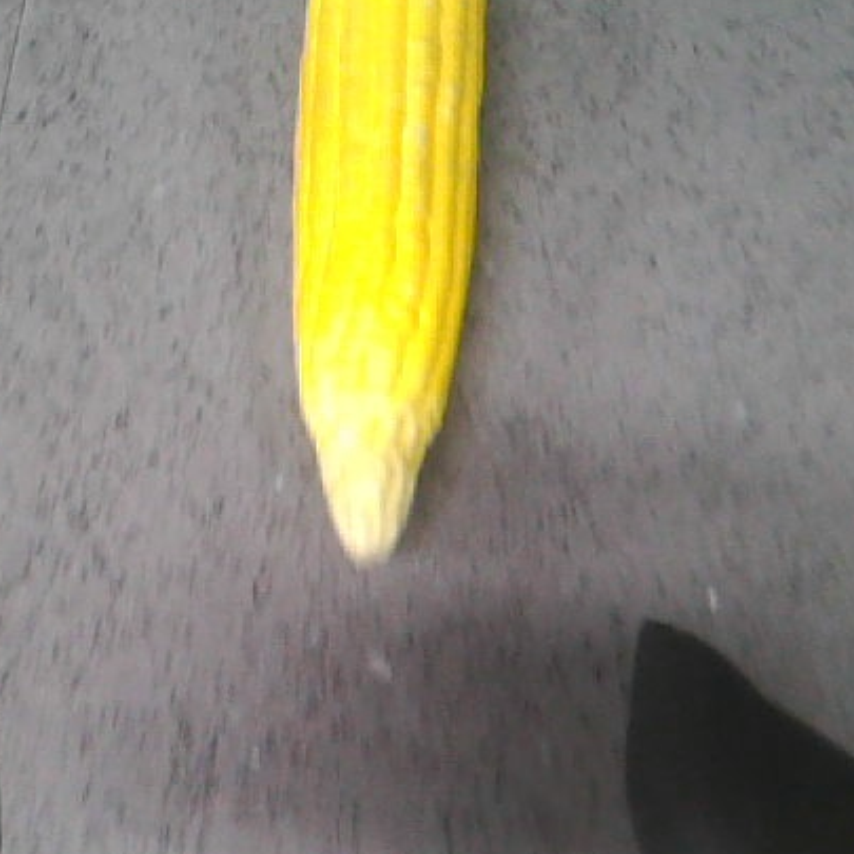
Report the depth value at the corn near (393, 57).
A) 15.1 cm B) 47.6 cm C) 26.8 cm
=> C)
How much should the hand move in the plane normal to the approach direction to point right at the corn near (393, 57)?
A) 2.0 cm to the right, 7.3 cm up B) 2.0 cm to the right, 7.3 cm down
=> A)
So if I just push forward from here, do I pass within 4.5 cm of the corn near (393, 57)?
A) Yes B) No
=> B)
